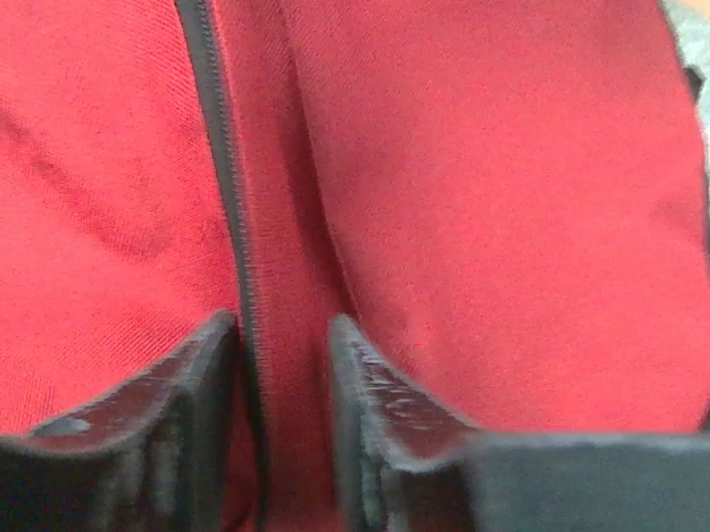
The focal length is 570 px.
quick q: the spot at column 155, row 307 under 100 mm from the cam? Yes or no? no
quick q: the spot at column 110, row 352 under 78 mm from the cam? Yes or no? no
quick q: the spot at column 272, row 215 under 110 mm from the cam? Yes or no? no
